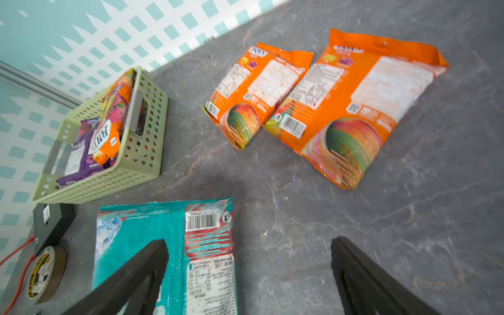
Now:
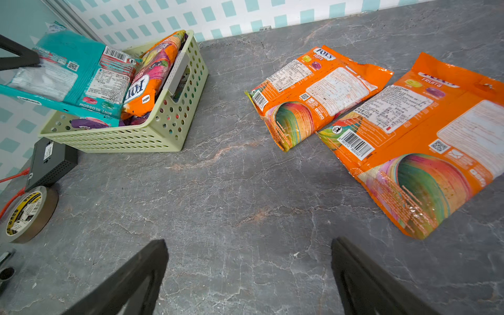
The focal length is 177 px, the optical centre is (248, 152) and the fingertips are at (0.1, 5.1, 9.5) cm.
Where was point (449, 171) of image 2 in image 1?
[362, 126]
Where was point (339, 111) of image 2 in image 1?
[278, 100]
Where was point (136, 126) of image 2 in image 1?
[110, 169]
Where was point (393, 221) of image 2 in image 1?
[333, 181]
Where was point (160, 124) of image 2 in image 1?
[131, 160]
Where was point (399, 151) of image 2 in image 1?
[325, 122]
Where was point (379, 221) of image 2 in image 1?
[323, 184]
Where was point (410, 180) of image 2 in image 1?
[335, 144]
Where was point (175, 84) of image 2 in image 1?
[135, 120]
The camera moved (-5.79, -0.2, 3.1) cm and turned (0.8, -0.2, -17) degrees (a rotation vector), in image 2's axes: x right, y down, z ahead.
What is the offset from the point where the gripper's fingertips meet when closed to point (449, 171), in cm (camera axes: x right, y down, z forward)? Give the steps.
In image 1: (362, 126)
Lens distortion: small
With the camera's turn undone = (362, 126) rotated by (-0.8, 0.2, 17) degrees = (365, 163)
Parallax in x = 365 - 449 = -84 px
Pixels from centre = 365 - 248 = 117 px
Depth = (focal length × move right - pixels from centre × move ahead) / parallax = (177 × (-5.79) - 117 × 3.1) / (-84) = (-1024.83 - 362.7) / (-84) = -1387.53 / (-84) = 16.5 cm
Right of the camera ≈ 18.9 cm
Down from the camera ≈ 1.7 cm
From the fingertips = (right, down, depth) - fingertips = (18.9, 1.7, 16.5) - (0.1, 5.1, 9.5) = (18.8, -3.4, 7.0) cm
Would closing now pinch that exact spot? no
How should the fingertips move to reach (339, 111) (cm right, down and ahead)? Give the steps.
In image 1: (278, 100)
Lens distortion: small
With the camera's turn undone = (278, 100) rotated by (-0.8, 0.2, 17) degrees = (292, 114)
Parallax in x = 292 - 339 = -47 px
Pixels from centre = 292 - 248 = 44 px
Depth = (focal length × move right - pixels from centre × move ahead) / parallax = (177 × (-5.79) - 44 × 3.1) / (-47) = (-1024.83 - 136.4) / (-47) = -1161.23 / (-47) = 24.7 cm
Right of the camera ≈ 12.9 cm
Down from the camera ≈ -5.3 cm
From the fingertips = (right, down, depth) - fingertips = (12.9, -5.3, 24.7) - (0.1, 5.1, 9.5) = (12.8, -10.4, 15.2) cm
Would closing now pinch that exact spot? no
